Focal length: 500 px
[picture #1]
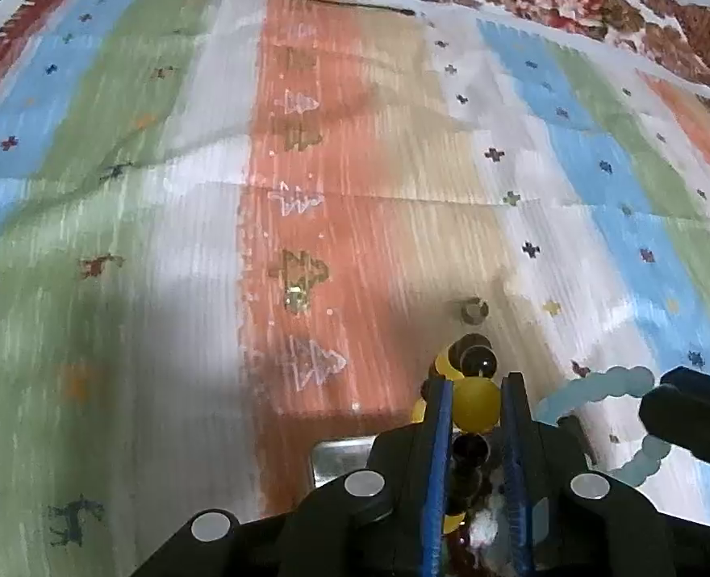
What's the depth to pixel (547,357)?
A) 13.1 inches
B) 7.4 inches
A) 13.1 inches
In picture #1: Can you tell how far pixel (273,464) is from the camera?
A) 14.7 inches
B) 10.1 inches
B) 10.1 inches
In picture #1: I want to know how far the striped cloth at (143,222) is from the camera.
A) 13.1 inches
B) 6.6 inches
A) 13.1 inches
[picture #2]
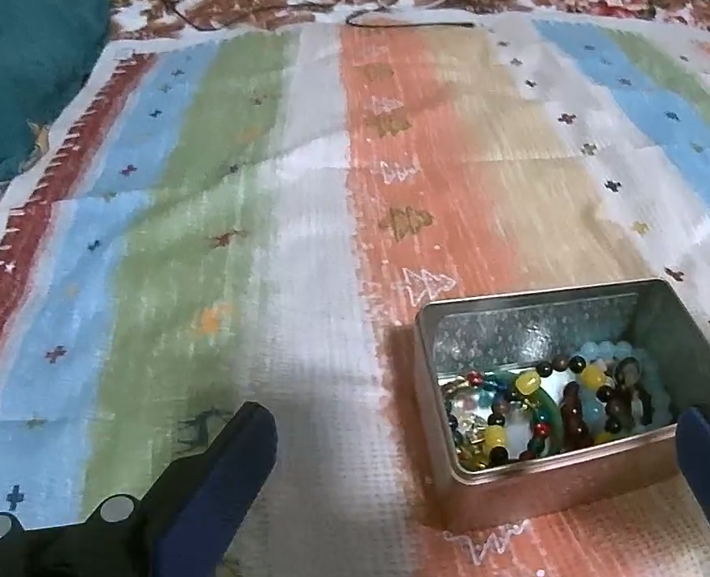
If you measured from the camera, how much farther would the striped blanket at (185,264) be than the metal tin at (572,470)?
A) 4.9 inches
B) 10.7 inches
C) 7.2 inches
C) 7.2 inches
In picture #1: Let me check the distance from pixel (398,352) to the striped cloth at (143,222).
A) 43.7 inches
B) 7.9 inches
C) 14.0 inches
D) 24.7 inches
B) 7.9 inches
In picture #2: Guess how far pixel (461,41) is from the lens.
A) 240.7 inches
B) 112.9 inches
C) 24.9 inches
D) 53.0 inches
C) 24.9 inches
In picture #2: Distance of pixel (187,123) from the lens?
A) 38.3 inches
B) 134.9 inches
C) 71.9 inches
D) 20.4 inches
D) 20.4 inches
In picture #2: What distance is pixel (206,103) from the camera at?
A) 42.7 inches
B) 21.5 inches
B) 21.5 inches
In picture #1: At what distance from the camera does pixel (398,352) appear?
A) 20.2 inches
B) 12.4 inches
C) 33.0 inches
B) 12.4 inches
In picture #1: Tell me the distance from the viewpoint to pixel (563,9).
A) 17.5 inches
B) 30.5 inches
B) 30.5 inches
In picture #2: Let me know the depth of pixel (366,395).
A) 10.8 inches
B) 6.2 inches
A) 10.8 inches
